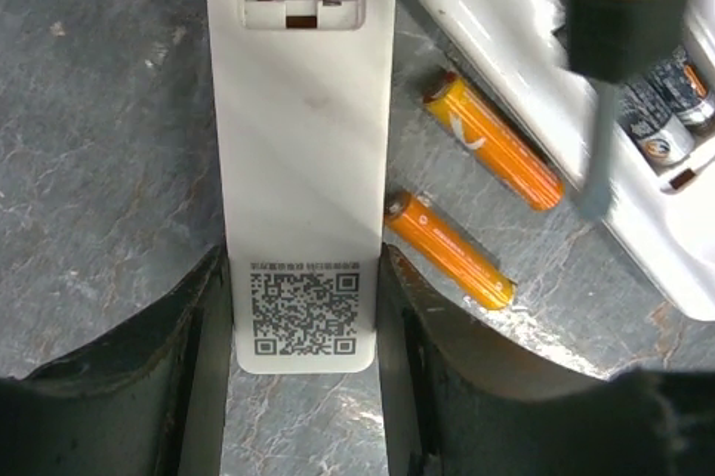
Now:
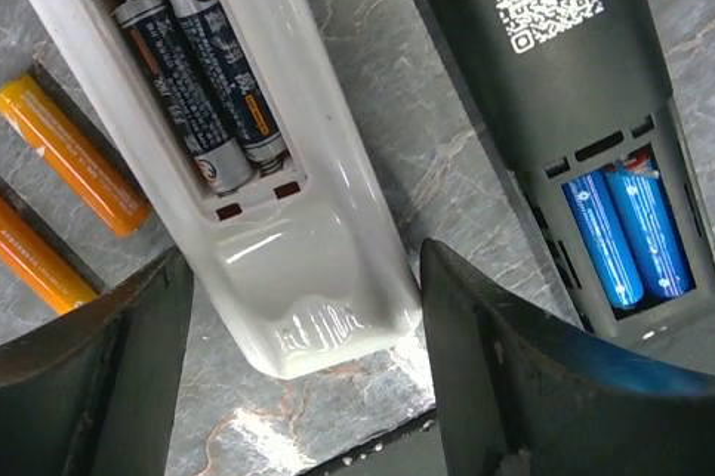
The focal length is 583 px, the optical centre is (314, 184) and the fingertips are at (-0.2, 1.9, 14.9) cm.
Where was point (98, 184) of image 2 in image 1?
[529, 161]
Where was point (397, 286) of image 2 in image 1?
out of view
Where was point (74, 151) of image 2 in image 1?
[508, 136]
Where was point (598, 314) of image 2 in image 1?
out of view
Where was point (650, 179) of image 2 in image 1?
out of view
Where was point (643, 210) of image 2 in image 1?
out of view
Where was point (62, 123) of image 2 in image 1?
[493, 112]
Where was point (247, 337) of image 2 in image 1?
[692, 287]
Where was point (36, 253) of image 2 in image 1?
[460, 244]
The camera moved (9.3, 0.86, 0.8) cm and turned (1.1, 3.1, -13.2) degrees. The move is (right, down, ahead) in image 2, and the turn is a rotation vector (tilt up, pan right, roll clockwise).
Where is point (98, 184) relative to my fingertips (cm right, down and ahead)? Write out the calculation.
Match in image 1: (529, 161)
Lens distortion: small
With the camera's turn undone = (529, 161) rotated by (-1.1, -3.1, 13.2) degrees = (492, 218)
Disparity in x = 492 - 98 = 394 px
Pixels from centre = 492 - 314 = 178 px
Depth = (focal length * move right - pixels from centre * move ahead) / disparity = (583 * 9.3 - 178 * 0.8) / 394 = (5421.9 - 142.4) / 394 = 5279.5 / 394 = 13.4 cm
Right of the camera = (x - centre x) * depth / focal length = (98 - 314) * 13.4 / 583 = -5.0 cm
Down from the camera = (y - centre y) * depth / focal length = (184 - 184) * 13.4 / 583 = 0.0 cm
Offset = (right, down, depth) - fingertips = (-5.0, 0.0, 13.4) - (-0.2, 1.9, 14.9) = (-4.8, -1.9, -1.5) cm
Between the fingers? no
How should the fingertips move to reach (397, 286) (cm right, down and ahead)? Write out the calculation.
Match in image 1: out of view, so can't triangulate
Estimated depth ~ 13.4 cm
Right of the camera = (x - centre x) * depth / focal length = (397 - 314) * 13.4 / 583 = 1.9 cm
Down from the camera = (y - centre y) * depth / focal length = (286 - 184) * 13.4 / 583 = 2.3 cm
Offset = (right, down, depth) - fingertips = (1.9, 2.3, 13.4) - (-0.2, 1.9, 14.9) = (2.1, 0.4, -1.5) cm
Between the fingers? maybe
